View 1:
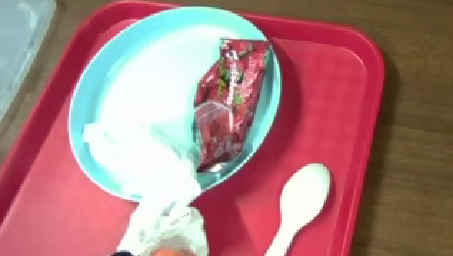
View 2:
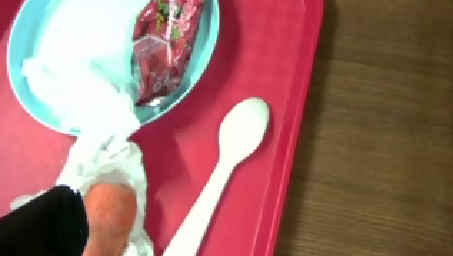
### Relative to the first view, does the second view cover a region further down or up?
down

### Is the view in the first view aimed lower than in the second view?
no

